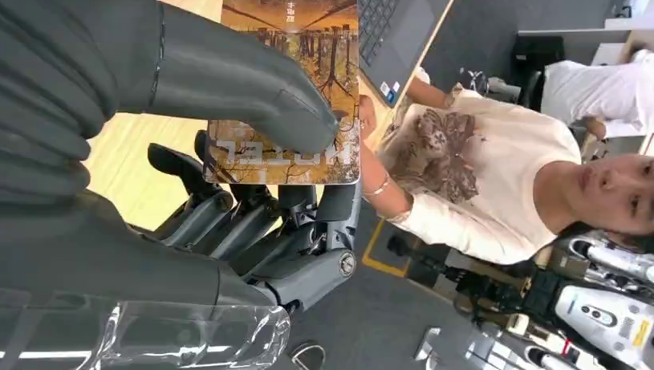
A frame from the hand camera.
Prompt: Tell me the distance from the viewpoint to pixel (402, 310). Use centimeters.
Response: Maybe 267.2 cm.

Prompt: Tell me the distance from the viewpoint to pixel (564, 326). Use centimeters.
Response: Maybe 161.5 cm.

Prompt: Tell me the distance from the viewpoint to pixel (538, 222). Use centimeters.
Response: Maybe 74.5 cm.

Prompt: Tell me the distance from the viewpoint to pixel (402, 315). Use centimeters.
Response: Maybe 269.6 cm.

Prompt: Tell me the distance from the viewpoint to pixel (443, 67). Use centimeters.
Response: Maybe 217.3 cm.

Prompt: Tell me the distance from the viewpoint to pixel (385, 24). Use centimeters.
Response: Maybe 58.4 cm.

